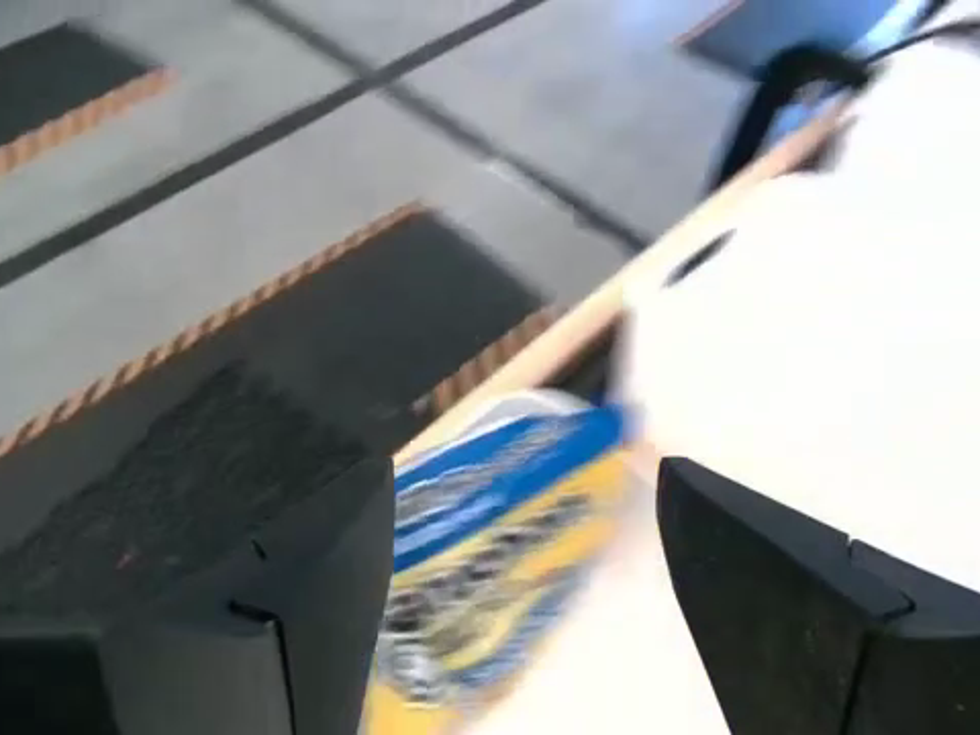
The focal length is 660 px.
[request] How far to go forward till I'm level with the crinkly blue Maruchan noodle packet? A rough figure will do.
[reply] 7 centimetres.
